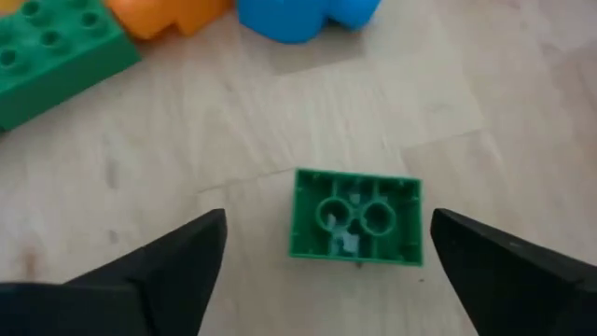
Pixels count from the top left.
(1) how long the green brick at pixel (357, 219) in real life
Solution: 4.7 centimetres.
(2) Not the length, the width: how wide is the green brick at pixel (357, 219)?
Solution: 3.1 centimetres.
